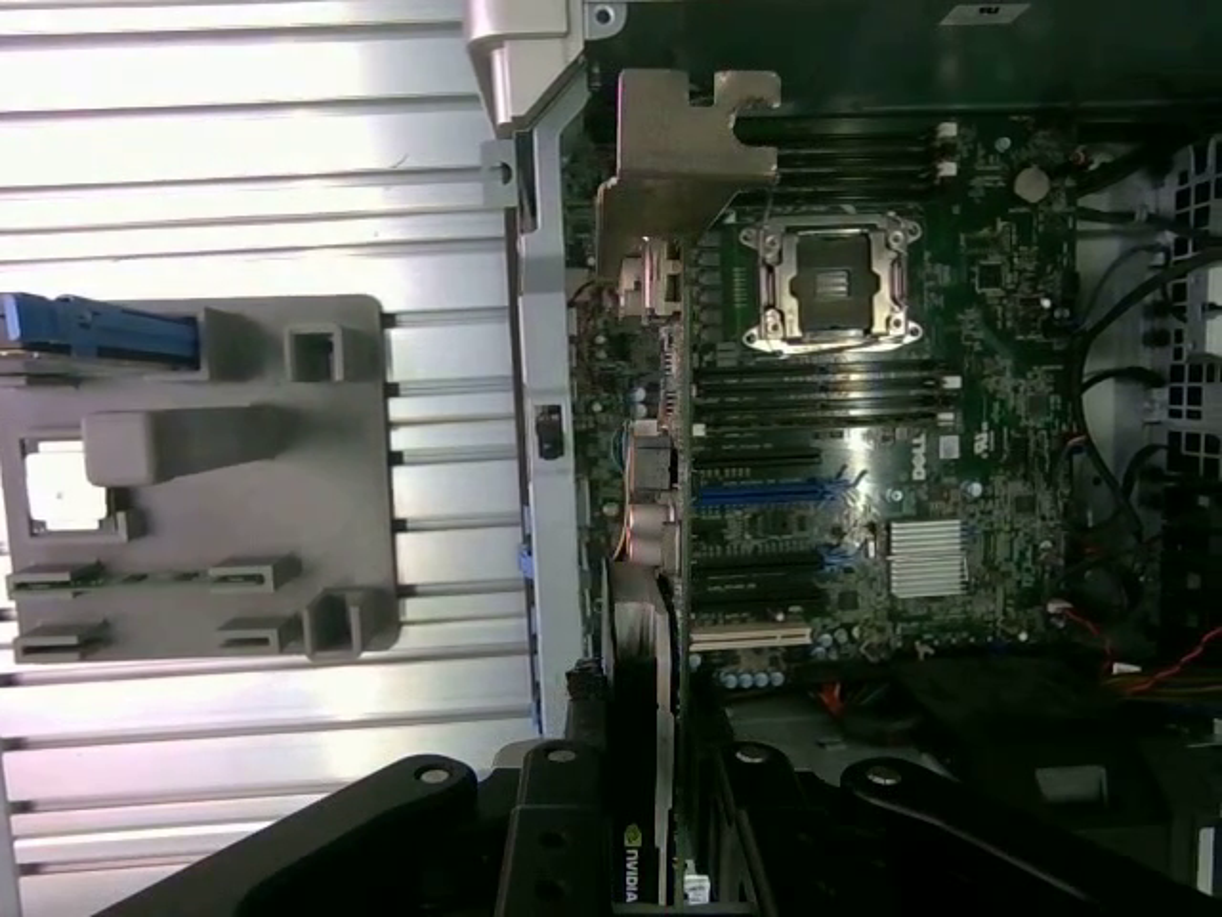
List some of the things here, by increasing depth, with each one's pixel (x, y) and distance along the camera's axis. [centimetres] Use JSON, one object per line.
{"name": "metal bracket", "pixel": [499, 165], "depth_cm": 28.0}
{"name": "square silver processor", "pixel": [62, 499], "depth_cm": 41.3}
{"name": "square silver processor", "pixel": [829, 283], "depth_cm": 41.8}
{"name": "metal bracket", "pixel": [779, 329], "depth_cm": 41.9}
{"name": "green computer motherboard", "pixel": [856, 386], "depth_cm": 42.5}
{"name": "silver heat sink", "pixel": [927, 558], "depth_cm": 43.5}

